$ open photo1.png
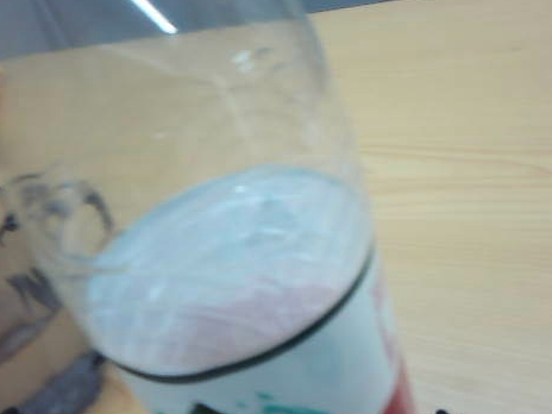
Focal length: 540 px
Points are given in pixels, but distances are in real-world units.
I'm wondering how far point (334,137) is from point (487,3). 276 mm.
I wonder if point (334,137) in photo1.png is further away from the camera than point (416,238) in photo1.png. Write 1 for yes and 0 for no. 1
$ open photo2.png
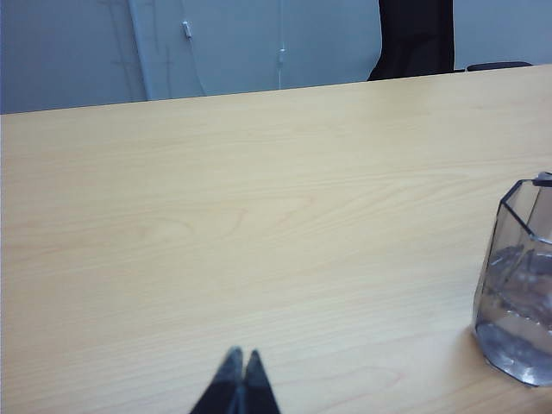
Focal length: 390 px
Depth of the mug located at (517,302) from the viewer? 214 mm.
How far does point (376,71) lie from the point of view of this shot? 1713 mm.
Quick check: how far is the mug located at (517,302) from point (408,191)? 217 mm.
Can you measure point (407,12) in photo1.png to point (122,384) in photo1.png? 510 mm.
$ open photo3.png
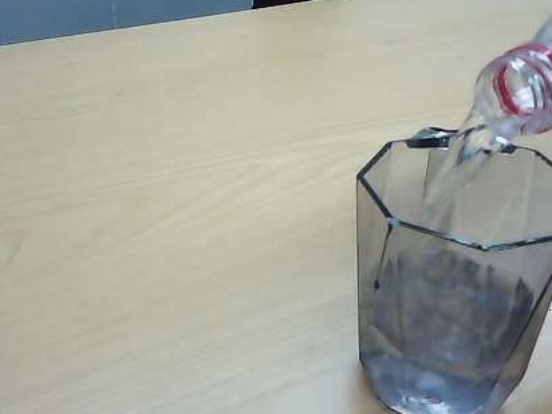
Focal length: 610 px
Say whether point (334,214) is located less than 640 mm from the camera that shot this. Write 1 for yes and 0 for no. 1
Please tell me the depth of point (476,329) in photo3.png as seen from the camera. 226 mm.
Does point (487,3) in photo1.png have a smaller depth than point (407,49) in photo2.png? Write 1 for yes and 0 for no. 1
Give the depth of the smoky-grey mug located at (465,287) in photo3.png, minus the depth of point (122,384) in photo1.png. -54 mm.
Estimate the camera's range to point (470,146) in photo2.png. 511 mm.
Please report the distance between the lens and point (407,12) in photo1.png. 610 mm.
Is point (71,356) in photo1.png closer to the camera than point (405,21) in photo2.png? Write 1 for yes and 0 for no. 1
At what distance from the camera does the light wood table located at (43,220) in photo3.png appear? 389 mm.
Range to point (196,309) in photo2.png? 286 mm.
